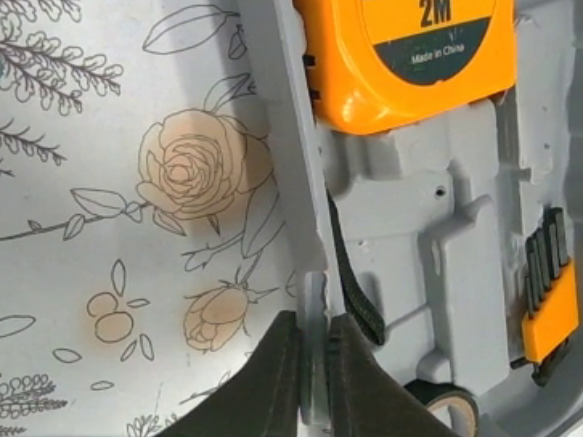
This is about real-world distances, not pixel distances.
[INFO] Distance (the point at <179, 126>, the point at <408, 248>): 7 centimeters
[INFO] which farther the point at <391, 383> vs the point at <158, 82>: the point at <158, 82>
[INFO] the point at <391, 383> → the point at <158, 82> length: 8 centimeters
